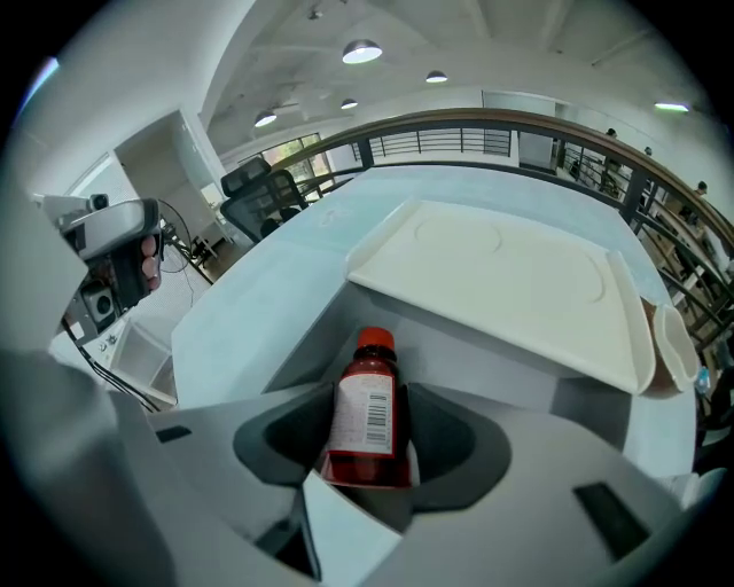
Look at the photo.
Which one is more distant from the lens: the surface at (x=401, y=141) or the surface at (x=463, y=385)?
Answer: the surface at (x=401, y=141)
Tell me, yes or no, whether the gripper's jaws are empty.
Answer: No, they are holding something.
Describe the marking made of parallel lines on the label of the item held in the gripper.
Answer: It is a black barcode printed on a pale label.
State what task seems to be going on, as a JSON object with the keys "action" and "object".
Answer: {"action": "gripping", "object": "small red bottle"}
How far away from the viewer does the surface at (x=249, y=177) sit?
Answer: 87.8cm
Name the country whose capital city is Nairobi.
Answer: Nairobi is the capital of Kenya.
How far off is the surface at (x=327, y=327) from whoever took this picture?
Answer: 14.8cm
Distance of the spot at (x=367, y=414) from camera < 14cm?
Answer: yes
